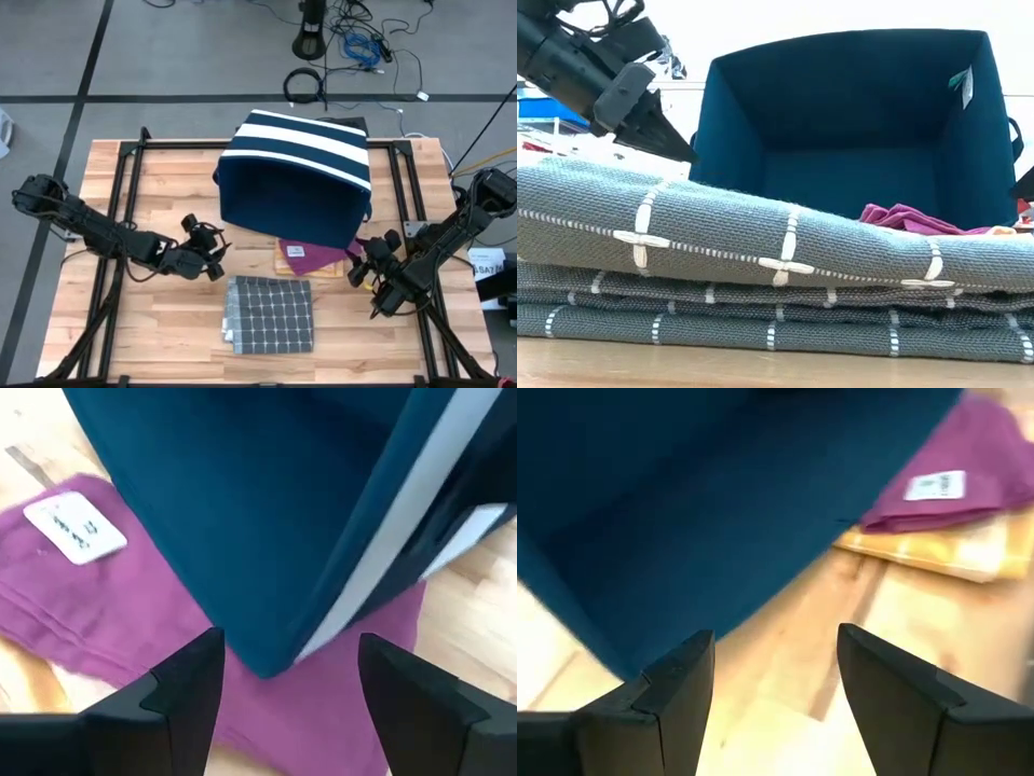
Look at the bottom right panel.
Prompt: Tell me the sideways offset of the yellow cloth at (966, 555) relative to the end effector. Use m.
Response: 0.128 m to the right.

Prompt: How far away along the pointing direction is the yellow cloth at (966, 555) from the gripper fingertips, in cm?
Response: About 11.2 cm.

